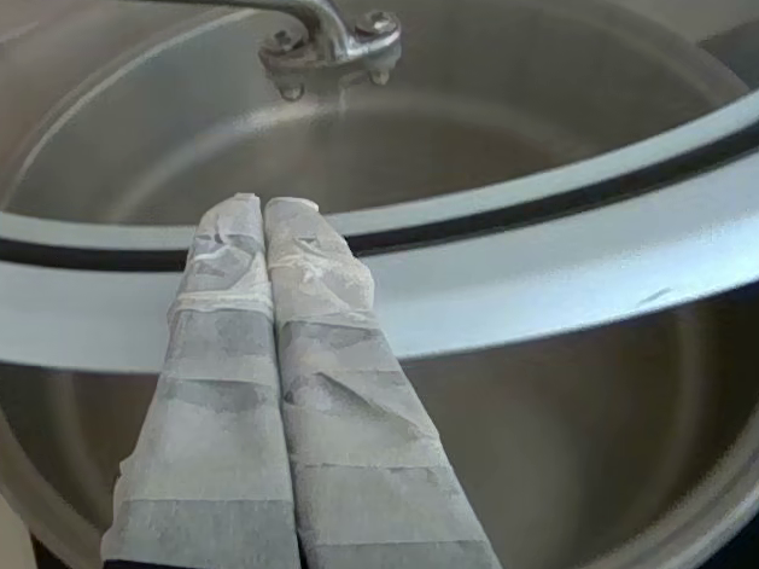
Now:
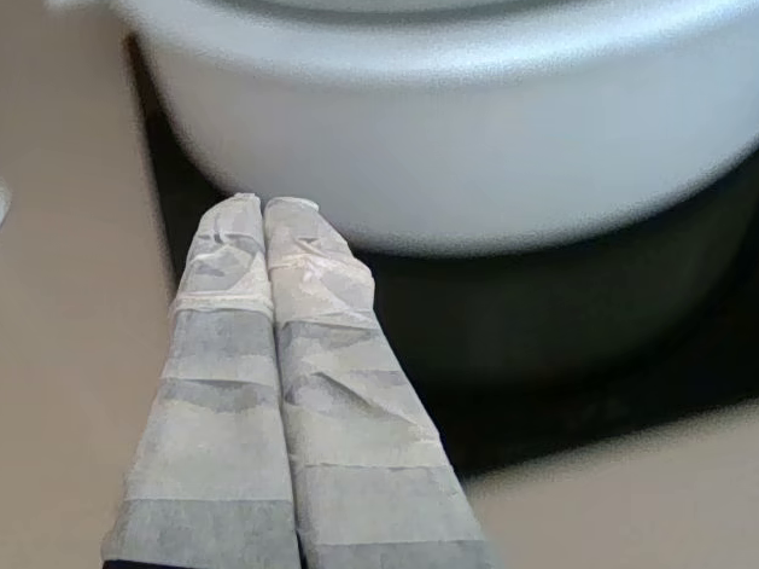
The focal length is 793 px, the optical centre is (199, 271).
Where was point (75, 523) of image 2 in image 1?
out of view
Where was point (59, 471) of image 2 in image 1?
out of view
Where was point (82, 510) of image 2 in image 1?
out of view
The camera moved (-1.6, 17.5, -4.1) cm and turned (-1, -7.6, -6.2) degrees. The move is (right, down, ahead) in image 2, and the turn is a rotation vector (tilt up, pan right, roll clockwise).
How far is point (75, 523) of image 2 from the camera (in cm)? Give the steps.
Same point in image 1: out of view, so can't triangulate
Estimated depth ~ 31.2 cm
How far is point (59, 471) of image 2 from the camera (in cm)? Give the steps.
Same point in image 1: out of view, so can't triangulate
Estimated depth ~ 32.8 cm
